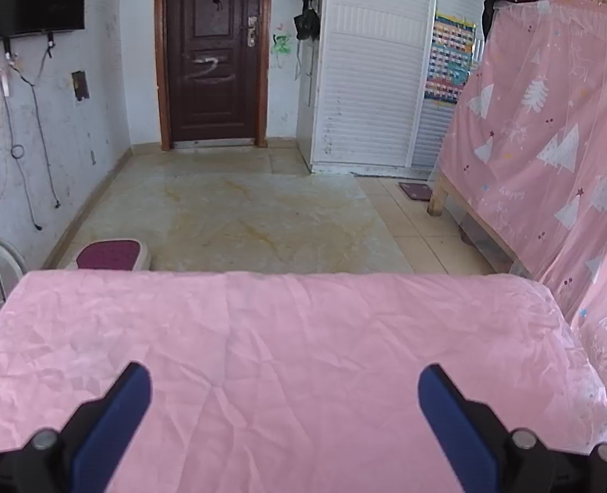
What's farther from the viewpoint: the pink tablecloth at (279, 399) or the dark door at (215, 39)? the dark door
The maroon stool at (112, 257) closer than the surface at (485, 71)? yes
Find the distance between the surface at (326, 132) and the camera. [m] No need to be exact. 2.32 m
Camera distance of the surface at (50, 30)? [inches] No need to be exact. 41 in
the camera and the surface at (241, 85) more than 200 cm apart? yes
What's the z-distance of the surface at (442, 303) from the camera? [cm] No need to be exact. 30 cm
